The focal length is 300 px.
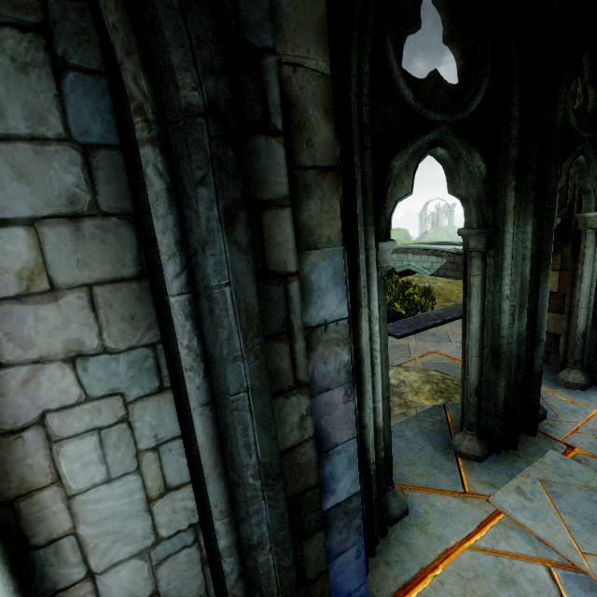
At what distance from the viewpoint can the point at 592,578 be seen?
1.90 m

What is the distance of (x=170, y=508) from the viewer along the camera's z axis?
4.10 feet

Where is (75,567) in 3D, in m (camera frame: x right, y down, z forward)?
(-0.83, 1.00, 1.11)

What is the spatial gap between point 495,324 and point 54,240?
3.18 metres

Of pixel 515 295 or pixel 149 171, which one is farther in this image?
pixel 515 295

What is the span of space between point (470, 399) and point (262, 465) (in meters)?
2.44

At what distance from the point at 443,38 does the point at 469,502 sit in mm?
3568

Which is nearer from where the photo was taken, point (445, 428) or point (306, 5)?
point (306, 5)

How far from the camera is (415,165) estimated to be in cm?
206

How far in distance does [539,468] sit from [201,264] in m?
3.48

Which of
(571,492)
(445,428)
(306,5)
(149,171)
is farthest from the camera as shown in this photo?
(445,428)

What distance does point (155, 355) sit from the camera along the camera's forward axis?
1140mm

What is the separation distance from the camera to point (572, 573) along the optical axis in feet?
6.36

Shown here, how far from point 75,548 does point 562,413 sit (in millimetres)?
4562

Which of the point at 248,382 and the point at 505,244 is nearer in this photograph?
the point at 248,382

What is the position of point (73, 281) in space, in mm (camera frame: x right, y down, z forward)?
(-740, -57, 980)

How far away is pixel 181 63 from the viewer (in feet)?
3.09

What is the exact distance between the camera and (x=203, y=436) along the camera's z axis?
118cm

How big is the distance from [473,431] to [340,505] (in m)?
1.99

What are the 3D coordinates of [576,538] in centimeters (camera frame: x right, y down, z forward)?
(199, 171, 213)

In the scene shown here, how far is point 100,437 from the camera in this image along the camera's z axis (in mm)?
1093

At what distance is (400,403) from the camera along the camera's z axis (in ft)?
12.8

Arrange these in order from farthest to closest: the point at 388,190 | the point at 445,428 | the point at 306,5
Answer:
1. the point at 445,428
2. the point at 388,190
3. the point at 306,5
